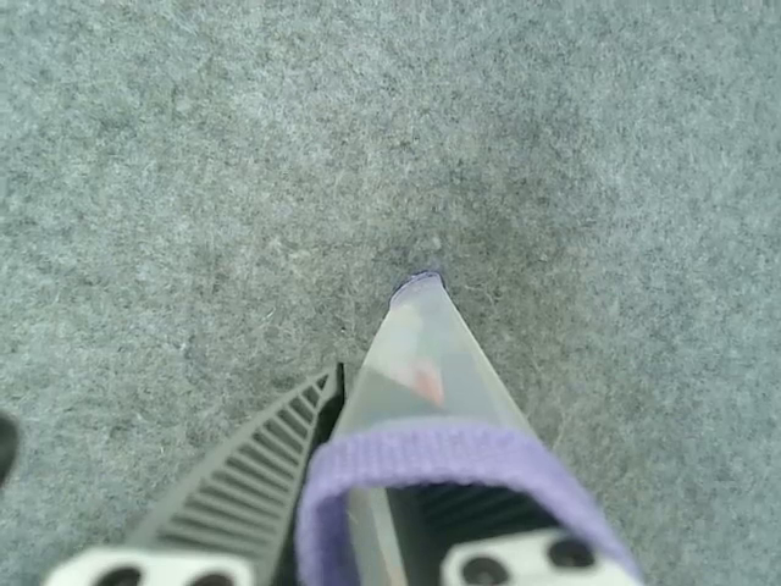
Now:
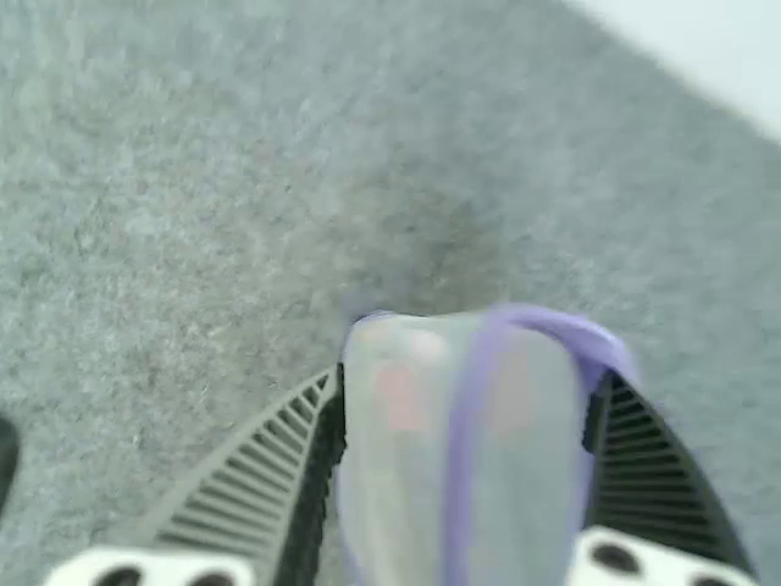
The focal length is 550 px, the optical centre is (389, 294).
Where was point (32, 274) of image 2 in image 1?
[113, 125]
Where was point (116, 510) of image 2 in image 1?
[143, 414]
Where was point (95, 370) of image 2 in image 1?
[157, 258]
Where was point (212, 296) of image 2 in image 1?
[306, 212]
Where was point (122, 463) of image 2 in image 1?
[162, 366]
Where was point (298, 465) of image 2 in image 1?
on the gripper
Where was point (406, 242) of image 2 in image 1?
[538, 213]
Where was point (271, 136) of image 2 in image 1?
[429, 37]
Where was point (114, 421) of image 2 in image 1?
[164, 319]
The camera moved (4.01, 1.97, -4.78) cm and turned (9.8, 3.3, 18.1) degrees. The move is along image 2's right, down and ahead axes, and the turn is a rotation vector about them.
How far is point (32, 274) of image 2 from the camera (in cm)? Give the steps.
In image 1: (113, 125)
Lens distortion: small
With the camera's turn undone = (113, 125) rotated by (-9.8, -3.3, -18.1) degrees = (55, 317)
Disparity in y = 317 - 274 = 43 px
Pixels from centre = 317 - 294 = 23 px
Depth = (focal length · move down - pixels from centre · move ahead) / disparity = (550 · 1.97 - 23 · (-4.78)) / 43 = (1083.5 - (-109.94)) / 43 = 1193.44 / 43 = 27.8 cm
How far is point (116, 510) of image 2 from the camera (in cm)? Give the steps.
In image 1: (143, 414)
Lens distortion: small
With the camera's turn undone = (143, 414) rotated by (-9.8, -3.3, -18.1) degrees = (157, 605)
Disparity in y = 605 - 510 = 95 px
Pixels from centre = 605 - 294 = 311 px
Depth = (focal length · move down - pixels from centre · move ahead) / disparity = (550 · 1.97 - 311 · (-4.78)) / 95 = (1083.5 - (-1486.58)) / 95 = 2570.08 / 95 = 27.1 cm
